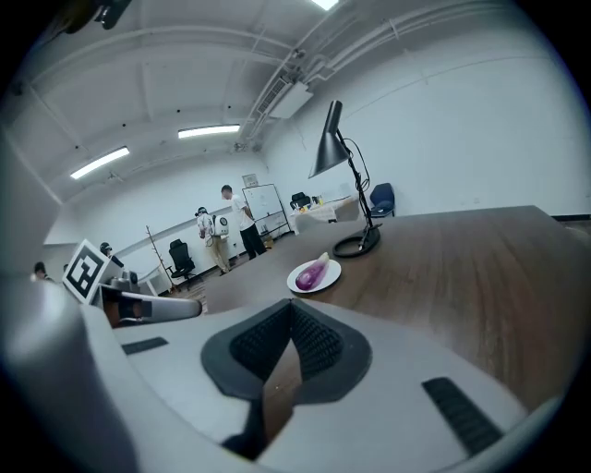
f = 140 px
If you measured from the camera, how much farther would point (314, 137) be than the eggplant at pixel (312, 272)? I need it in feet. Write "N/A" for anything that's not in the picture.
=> 7.7
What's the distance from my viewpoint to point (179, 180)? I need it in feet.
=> 9.9
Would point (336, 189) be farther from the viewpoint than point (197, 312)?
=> Yep
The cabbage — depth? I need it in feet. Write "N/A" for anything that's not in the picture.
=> N/A
